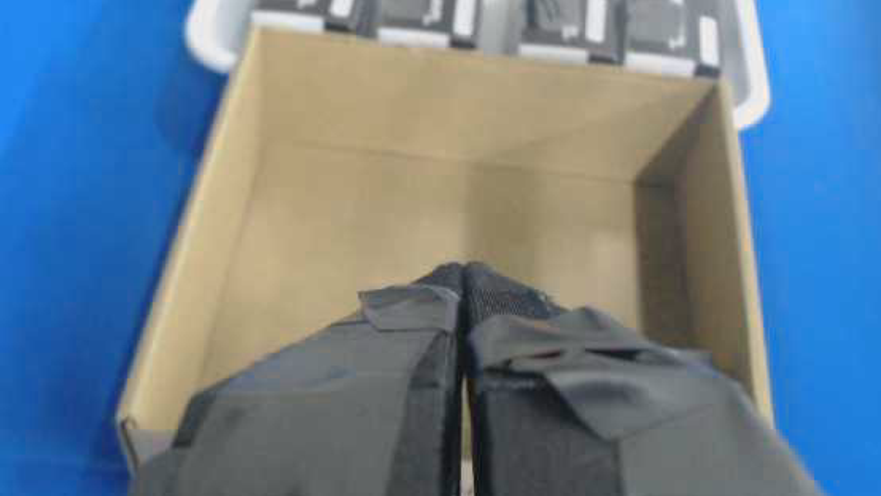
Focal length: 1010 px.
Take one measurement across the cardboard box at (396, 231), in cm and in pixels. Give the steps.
Physical size: about 22.6 cm
Opposite edges: (171, 249), (745, 204)
Size in the image = sqrt((745 - 171)^2 + (249 - 204)^2) = 576 px
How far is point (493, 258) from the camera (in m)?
0.47
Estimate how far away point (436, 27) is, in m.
0.48
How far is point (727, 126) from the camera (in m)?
0.44
